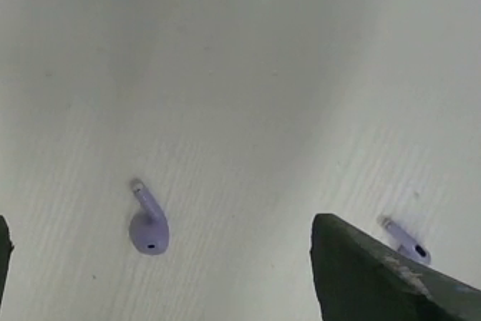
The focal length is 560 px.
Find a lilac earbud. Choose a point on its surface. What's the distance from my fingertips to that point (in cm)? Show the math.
Where the fingertips would meet: pixel (157, 227), depth ≈ 14.9 cm
Lilac earbud: pixel (149, 231), depth ≈ 24.9 cm
Ahead = object depth - fingertip depth = 24.9 - 14.9 = 10.0 cm
Right of the fingertips ≈ -0.5 cm
Down from the fingertips ≈ 1.5 cm
Distance = sqrt(ahead^2 + right^2 + down^2) = sqrt(10.0^2 + (-0.5)^2 + 1.5^2) = 10.1 cm
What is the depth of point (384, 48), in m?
0.255
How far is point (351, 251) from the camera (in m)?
0.117
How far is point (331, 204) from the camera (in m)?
0.271
